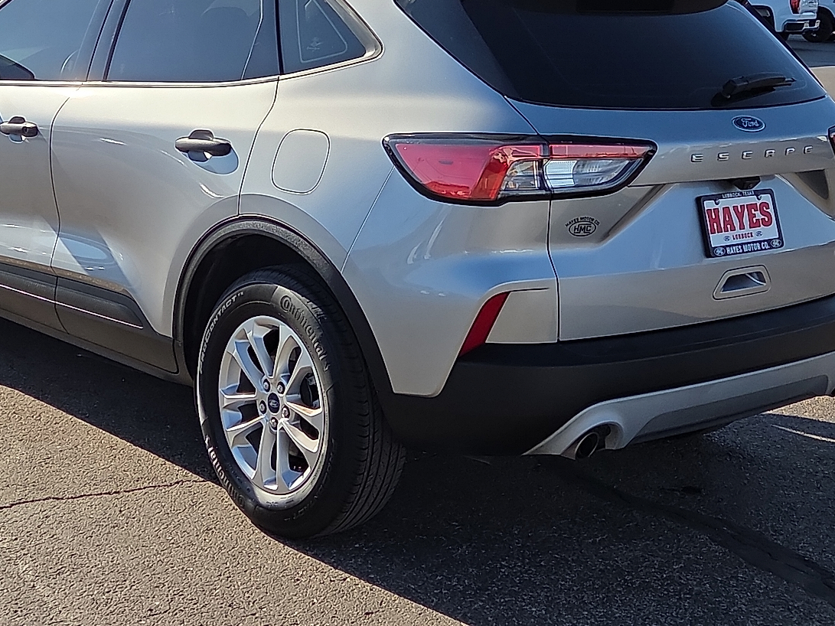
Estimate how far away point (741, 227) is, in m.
3.77
